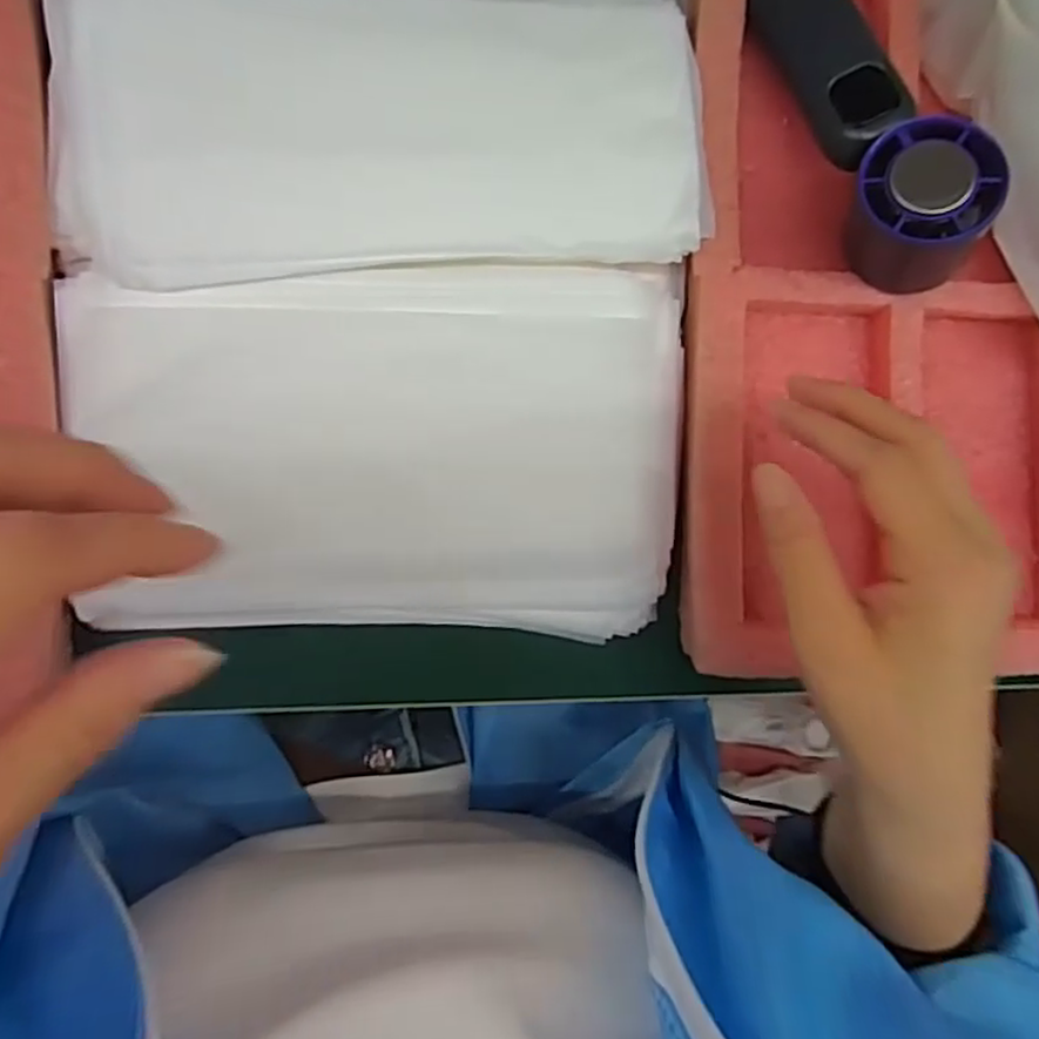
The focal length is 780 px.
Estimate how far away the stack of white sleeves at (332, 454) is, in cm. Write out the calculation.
Edge pixels: (63, 427), (678, 427)
Real size ≈ 25.4 cm
Size in pixels = 678 - 63 = 615 px
Distance from the camera = focal length · real size / size in pixels = 780 · 25.4 / 615 = 32.2 cm
